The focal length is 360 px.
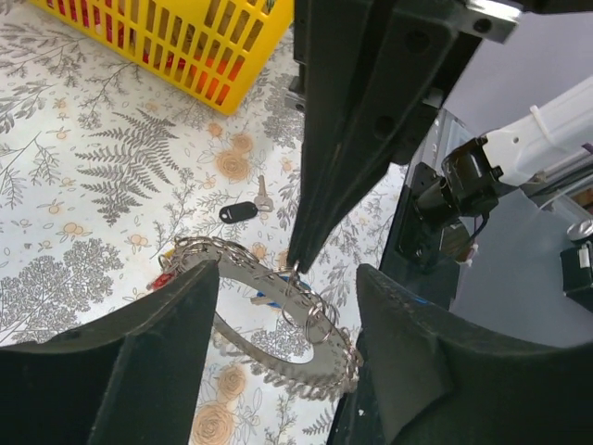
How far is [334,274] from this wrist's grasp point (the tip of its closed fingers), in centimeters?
31.2

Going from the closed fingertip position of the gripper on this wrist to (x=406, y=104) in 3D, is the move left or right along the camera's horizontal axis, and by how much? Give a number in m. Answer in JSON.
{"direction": "right", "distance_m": 0.045}

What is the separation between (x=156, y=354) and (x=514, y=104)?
2.645 feet

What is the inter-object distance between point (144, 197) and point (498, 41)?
0.353 metres

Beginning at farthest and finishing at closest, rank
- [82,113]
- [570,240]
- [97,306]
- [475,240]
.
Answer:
[570,240], [475,240], [82,113], [97,306]

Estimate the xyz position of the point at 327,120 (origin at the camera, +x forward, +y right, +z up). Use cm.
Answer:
(14.9, 1.6, 4.3)

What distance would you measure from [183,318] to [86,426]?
0.148 feet

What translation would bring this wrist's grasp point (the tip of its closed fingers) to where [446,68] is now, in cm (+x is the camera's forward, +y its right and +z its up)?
(0.6, 6.9, 8.6)

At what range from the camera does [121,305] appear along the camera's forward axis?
1.105 feet

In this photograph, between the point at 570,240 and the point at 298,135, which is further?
the point at 570,240

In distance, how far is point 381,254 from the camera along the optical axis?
50.1 cm

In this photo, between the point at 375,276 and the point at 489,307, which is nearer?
the point at 375,276

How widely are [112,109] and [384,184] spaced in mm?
390

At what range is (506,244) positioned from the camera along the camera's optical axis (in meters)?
0.640

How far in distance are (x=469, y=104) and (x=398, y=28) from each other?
2.317ft

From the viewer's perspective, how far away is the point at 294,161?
508mm

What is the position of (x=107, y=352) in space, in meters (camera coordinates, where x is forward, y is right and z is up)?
(0.062, -0.031, -0.022)

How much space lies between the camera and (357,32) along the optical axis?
12.5cm

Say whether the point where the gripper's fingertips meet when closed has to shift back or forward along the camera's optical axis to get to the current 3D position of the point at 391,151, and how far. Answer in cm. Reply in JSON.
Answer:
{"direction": "forward", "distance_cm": 3.9}

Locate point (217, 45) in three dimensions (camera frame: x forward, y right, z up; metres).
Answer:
(0.396, -0.079, 0.197)

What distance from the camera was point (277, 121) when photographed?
527 millimetres

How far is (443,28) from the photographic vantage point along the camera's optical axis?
11.4cm

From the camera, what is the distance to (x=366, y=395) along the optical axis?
0.403 meters

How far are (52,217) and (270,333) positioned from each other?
0.243 metres

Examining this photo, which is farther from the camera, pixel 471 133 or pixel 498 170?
pixel 471 133

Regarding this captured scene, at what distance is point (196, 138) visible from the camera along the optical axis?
45.4cm

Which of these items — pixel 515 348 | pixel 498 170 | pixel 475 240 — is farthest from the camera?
pixel 475 240
